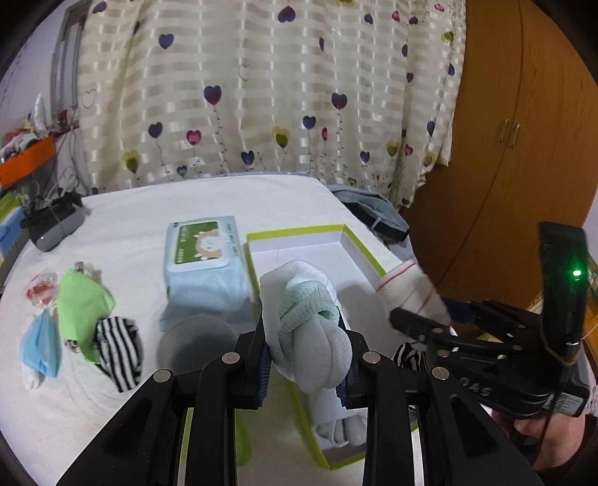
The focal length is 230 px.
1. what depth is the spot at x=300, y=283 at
The depth is 90 mm.
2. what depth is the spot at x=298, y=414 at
The depth is 151 mm.
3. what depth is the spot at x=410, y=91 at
The depth is 655 mm.
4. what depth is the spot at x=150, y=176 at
The depth is 547 mm.
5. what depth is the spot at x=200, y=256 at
The depth is 206 mm.
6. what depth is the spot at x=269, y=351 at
The depth is 87 mm.
